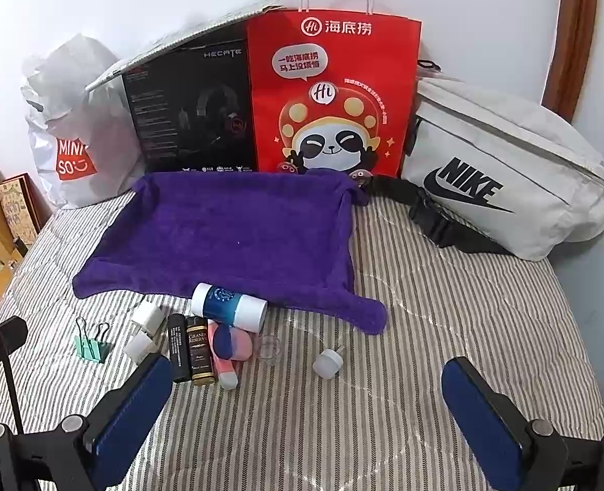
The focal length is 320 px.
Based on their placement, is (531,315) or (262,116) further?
(262,116)

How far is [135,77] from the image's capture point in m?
0.395

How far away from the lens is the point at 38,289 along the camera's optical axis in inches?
14.47

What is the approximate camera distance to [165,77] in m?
0.401

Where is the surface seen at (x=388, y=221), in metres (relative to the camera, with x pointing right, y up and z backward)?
(0.126, 0.036, -0.449)

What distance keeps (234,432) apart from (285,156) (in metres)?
0.384

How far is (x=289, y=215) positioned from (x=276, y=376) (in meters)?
0.233

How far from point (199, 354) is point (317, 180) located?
0.291 m

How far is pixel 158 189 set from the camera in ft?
1.588

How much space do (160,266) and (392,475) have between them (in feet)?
1.182

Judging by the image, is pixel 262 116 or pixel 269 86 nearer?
pixel 269 86

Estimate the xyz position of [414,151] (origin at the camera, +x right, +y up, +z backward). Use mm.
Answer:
(173, 148, -455)

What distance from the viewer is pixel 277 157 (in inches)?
18.85

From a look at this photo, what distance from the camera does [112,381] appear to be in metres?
0.278

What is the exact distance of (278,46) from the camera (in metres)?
0.361

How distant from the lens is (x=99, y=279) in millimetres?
349

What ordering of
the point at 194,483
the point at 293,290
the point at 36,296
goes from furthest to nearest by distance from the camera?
the point at 36,296 > the point at 293,290 > the point at 194,483

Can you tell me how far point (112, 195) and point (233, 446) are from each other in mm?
484

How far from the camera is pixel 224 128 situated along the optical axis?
0.467 metres

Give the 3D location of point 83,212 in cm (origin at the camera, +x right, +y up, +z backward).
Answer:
(-41.5, 7.1, -49.6)

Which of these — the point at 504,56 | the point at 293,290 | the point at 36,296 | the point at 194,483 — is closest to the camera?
the point at 194,483

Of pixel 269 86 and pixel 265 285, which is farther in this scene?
pixel 269 86

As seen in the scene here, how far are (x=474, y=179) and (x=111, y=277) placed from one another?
1.629 feet
